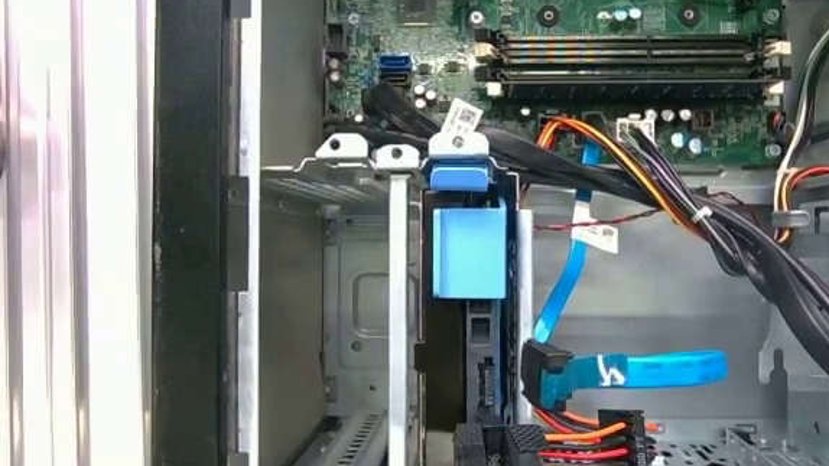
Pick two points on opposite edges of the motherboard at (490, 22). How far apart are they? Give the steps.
Real size: about 24.4 cm
Edges: (328, 21), (783, 25)
Apparent size = sqrt((783 - 328)^2 + (25 - 21)^2) = 455 px
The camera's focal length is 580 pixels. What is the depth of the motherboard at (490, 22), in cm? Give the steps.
Depth = focal length * real size / apparent size = 580 * 24.4 / 455 = 31.1 cm
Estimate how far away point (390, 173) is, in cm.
17.2
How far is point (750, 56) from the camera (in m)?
0.294
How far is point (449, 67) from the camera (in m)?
0.309
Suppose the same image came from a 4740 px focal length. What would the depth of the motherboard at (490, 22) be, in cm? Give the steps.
Depth = focal length * real size / apparent size = 4740 * 24.4 / 455 = 254.2 cm
